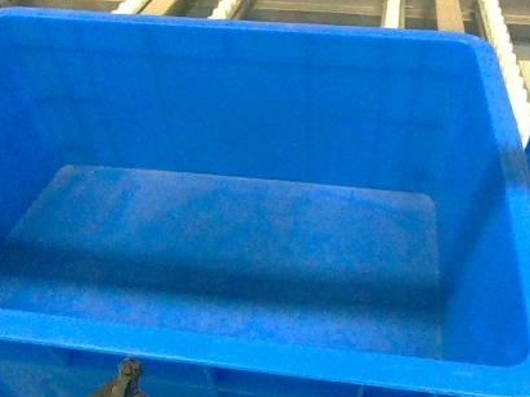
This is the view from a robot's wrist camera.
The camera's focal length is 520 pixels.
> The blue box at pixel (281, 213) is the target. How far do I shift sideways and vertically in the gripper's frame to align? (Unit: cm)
Move the gripper 4.2 cm left and 12.7 cm down.
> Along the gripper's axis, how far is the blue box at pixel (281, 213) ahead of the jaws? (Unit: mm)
About 387 mm along the axis.
